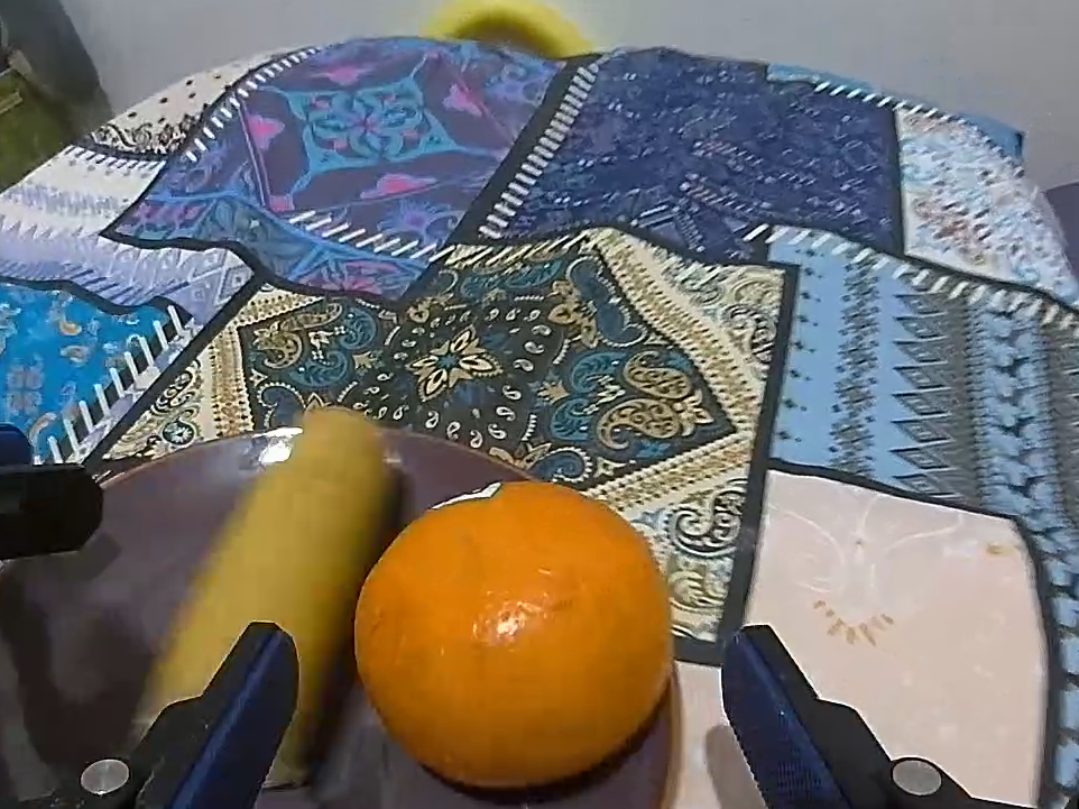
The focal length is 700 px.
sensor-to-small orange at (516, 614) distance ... 12 centimetres
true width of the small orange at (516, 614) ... 6 centimetres
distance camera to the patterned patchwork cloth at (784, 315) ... 25 centimetres
